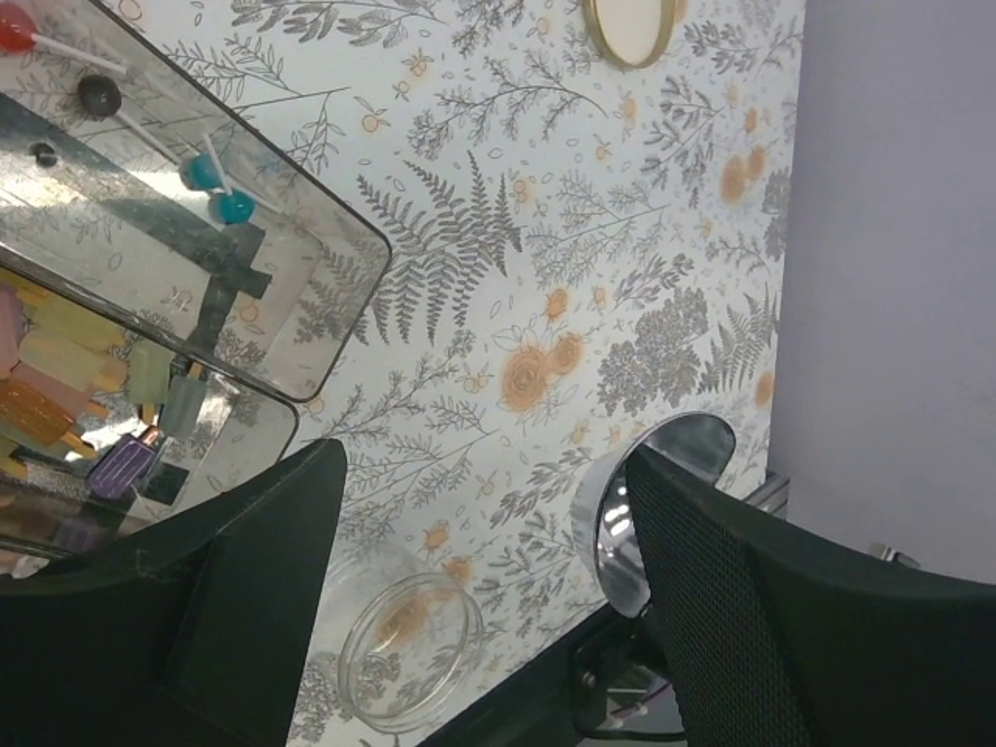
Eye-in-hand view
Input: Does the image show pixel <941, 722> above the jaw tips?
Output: no
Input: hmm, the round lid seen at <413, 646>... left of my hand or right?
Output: left
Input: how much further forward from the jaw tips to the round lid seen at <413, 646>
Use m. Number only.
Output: 0.038
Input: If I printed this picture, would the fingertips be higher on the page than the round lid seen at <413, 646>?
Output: yes
